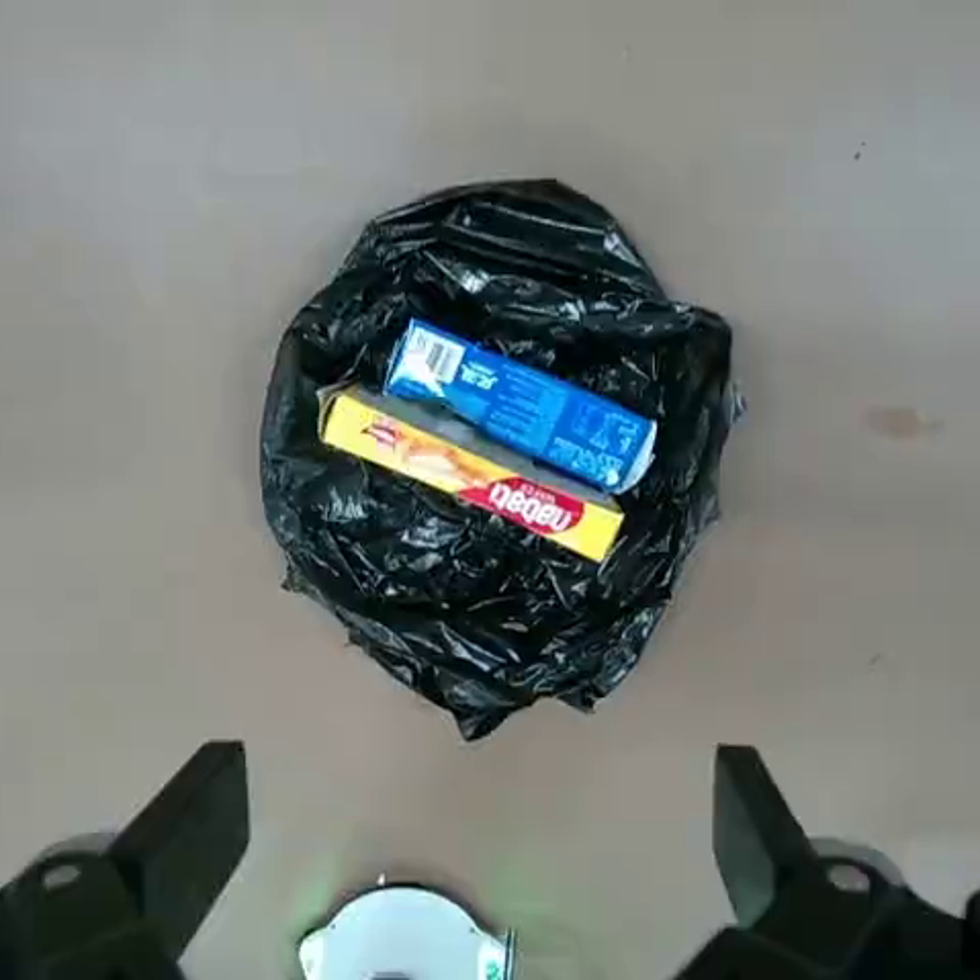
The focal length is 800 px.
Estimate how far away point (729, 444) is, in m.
0.603
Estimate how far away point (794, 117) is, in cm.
53.0
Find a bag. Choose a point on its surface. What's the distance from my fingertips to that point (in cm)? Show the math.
Where the fingertips would meet: pixel (485, 758), depth ~ 15.6 cm
Bag: pixel (481, 612), depth ~ 62.1 cm
Forward = object depth - fingertip depth = 62.1 - 15.6 = 46.5 cm
Right of the fingertips ~ -2.7 cm
Down from the fingertips ~ 3.7 cm
Distance = sqrt(forward**2 + right**2 + down**2) = sqrt(46.5**2 + (-2.7)**2 + 3.7**2) = 46.7 cm
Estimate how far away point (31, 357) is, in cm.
56.2
